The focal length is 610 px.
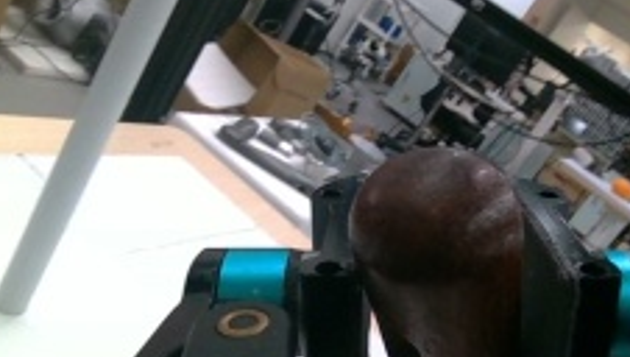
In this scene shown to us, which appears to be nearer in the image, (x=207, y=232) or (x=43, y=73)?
(x=207, y=232)

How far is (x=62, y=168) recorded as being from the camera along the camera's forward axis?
333 mm

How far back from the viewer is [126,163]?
628mm

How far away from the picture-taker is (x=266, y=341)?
2.68 inches

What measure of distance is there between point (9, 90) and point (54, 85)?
21.1 centimetres

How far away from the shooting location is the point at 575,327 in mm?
72

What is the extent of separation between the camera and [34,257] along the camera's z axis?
1.148ft

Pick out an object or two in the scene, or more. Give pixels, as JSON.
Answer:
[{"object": "handle", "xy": [441, 285]}]

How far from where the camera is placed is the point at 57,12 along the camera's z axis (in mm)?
2255

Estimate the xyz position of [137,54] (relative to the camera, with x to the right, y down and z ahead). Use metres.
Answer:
(-0.086, -0.061, 0.310)

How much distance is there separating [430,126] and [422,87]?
311 millimetres

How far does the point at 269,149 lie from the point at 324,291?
208.5cm

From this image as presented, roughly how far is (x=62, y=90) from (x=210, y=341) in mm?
2210

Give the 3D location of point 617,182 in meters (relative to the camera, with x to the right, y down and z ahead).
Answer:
(1.890, 0.025, 3.601)

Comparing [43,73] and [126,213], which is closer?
[126,213]

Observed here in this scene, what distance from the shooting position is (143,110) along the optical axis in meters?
1.460

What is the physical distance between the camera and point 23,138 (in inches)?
22.45

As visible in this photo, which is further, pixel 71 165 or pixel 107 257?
pixel 107 257
